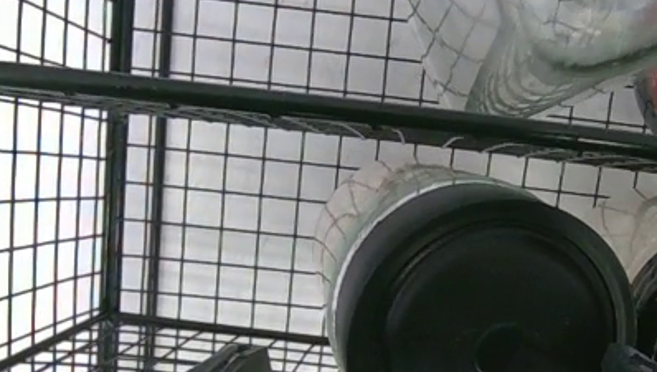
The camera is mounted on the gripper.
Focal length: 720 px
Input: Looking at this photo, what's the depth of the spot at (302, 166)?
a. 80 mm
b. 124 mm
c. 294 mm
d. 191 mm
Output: c
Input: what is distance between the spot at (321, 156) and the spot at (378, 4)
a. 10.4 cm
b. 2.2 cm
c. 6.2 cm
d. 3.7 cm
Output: c
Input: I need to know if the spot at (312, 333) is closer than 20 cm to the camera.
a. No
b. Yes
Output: a
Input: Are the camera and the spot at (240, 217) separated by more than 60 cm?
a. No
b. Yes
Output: a
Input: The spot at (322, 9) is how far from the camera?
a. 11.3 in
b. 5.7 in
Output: a
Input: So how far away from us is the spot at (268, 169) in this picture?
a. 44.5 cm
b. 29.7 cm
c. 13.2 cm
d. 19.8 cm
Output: b
